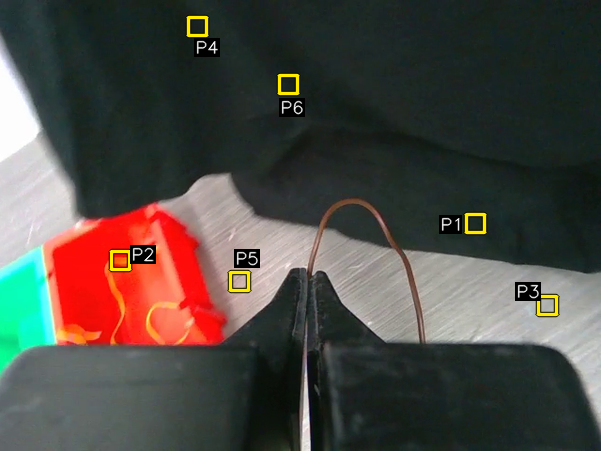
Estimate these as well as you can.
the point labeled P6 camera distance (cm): 20.6
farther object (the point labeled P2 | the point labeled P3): point labeled P2
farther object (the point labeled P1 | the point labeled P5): point labeled P5
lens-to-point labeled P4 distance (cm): 17.0
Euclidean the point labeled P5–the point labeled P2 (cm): 13.6
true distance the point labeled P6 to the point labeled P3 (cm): 27.3
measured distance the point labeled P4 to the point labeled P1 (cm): 26.6
